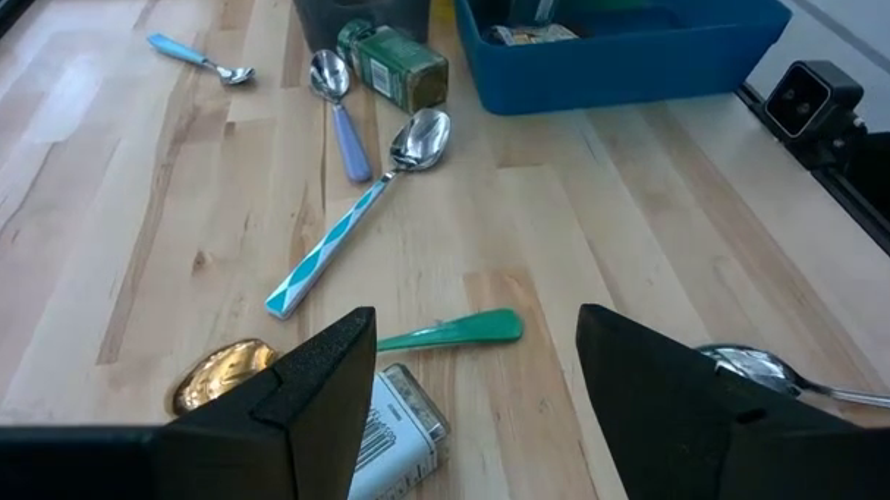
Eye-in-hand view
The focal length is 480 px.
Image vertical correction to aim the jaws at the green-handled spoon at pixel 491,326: down
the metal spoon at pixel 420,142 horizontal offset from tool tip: 2.3 cm to the left
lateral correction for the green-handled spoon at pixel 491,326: right
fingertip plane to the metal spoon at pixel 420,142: 27.0 cm
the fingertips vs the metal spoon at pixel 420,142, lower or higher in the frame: lower
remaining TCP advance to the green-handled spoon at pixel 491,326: 14.3 cm
